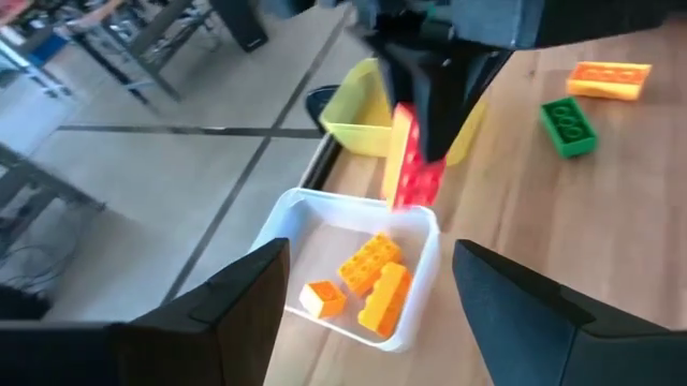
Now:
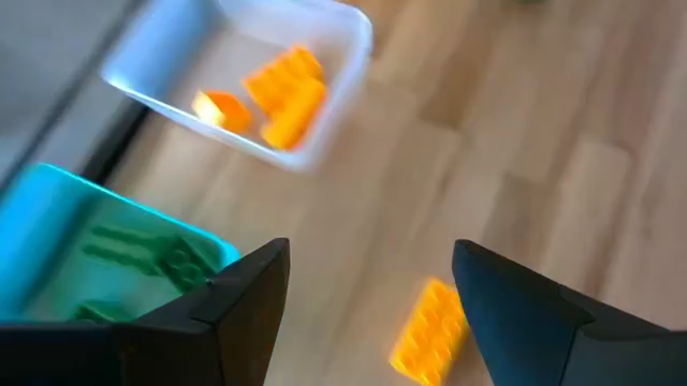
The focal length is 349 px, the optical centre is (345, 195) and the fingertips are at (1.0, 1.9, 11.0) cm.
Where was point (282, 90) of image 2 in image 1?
[371, 275]
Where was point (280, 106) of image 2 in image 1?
[371, 290]
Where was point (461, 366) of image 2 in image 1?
out of view
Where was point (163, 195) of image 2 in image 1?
[282, 375]
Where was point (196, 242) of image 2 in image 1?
out of view
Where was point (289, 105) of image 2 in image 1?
[378, 288]
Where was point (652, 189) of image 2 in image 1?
out of view
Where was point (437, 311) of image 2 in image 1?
out of view
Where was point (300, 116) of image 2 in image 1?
[388, 298]
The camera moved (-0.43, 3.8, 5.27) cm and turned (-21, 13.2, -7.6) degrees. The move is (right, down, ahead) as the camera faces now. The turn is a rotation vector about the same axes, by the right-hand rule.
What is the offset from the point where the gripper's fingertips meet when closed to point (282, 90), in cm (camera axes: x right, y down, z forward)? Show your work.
In image 1: (371, 275)
Lens distortion: small
With the camera's turn undone = (371, 275) rotated by (21, -13.2, 7.6) degrees = (287, 143)
Disparity in y = 143 - 90 = 53 px
Pixels from centre = 143 - 195 = -52 px
Depth = (focal length * move down - pixels from centre * move ahead) / disparity = (349 * 3.8 - (-52) * 5.27) / 53 = (1326.2 - (-274.04)) / 53 = 1600.24 / 53 = 30.2 cm
Right of the camera = (x - centre x) * depth / focal length = (282 - 345) * 30.2 / 349 = -5.5 cm
Down from the camera = (y - centre y) * depth / focal length = (90 - 195) * 30.2 / 349 = -9.1 cm
Offset = (right, down, depth) - fingertips = (-5.5, -9.1, 30.2) - (1.0, 1.9, 11.0) = (-6.5, -11.0, 19.2) cm
Between the fingers? no
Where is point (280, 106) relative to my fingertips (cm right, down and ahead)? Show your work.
In image 1: (371, 290)
Lens distortion: small
With the camera's turn undone = (371, 290) rotated by (21, -13.2, 7.6) degrees = (286, 157)
Disparity in y = 157 - 106 = 51 px
Pixels from centre = 157 - 195 = -38 px
Depth = (focal length * move down - pixels from centre * move ahead) / disparity = (349 * 3.8 - (-38) * 5.27) / 51 = (1326.2 - (-200.26)) / 51 = 1526.46 / 51 = 29.9 cm
Right of the camera = (x - centre x) * depth / focal length = (280 - 345) * 29.9 / 349 = -5.6 cm
Down from the camera = (y - centre y) * depth / focal length = (106 - 195) * 29.9 / 349 = -7.6 cm
Offset = (right, down, depth) - fingertips = (-5.6, -7.6, 29.9) - (1.0, 1.9, 11.0) = (-6.6, -9.5, 18.9) cm
Between the fingers? no
